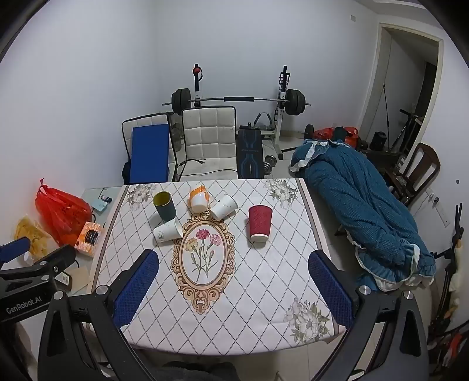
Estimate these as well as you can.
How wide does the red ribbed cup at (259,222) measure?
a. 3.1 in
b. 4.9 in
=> a.
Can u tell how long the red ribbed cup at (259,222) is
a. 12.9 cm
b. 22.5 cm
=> a.
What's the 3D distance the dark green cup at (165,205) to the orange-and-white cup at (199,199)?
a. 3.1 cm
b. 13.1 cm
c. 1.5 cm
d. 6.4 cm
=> b.
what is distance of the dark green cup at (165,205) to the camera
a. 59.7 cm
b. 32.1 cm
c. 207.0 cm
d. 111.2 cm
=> a.
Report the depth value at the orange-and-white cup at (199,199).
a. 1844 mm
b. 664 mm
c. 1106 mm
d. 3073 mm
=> b.
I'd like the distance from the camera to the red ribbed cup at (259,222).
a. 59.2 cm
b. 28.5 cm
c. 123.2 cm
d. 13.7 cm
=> a.
